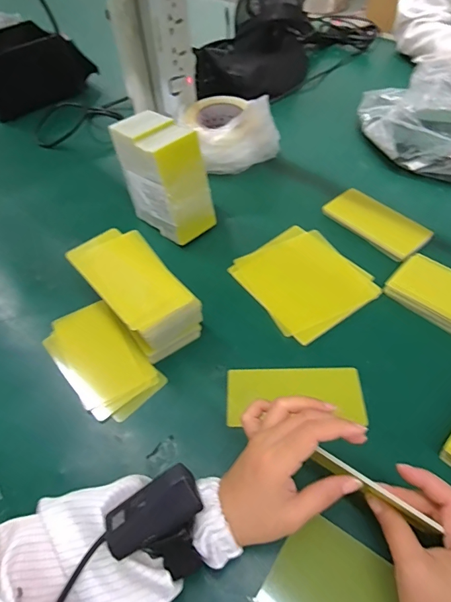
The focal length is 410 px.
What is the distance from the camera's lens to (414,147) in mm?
646

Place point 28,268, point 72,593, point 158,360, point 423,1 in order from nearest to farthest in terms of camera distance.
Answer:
point 72,593 < point 158,360 < point 28,268 < point 423,1

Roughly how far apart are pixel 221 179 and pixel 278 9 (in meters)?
0.412

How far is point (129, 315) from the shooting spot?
0.422 m

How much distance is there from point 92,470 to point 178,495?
0.153m

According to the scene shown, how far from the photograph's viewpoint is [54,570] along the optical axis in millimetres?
291

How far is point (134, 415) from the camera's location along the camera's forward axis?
0.433 meters

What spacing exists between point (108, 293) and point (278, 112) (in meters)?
0.561

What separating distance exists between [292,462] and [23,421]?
30.0 cm

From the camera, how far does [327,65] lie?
3.041 feet

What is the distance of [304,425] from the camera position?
1.005 feet

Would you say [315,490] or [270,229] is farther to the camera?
[270,229]

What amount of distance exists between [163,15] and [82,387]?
0.561 m

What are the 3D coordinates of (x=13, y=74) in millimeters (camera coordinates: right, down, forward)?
(-431, -460, 824)

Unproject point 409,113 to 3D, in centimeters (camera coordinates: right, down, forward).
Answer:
(29.6, -30.2, 65.4)

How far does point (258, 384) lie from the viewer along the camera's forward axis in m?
0.446

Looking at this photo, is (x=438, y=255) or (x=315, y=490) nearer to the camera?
(x=315, y=490)

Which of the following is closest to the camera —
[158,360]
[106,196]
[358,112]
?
[158,360]

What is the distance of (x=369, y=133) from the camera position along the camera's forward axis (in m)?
0.710

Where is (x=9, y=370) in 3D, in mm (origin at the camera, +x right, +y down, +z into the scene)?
(-251, 81, 472)

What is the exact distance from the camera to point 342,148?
2.359 ft

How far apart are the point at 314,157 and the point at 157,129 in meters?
0.308

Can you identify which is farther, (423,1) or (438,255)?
(423,1)
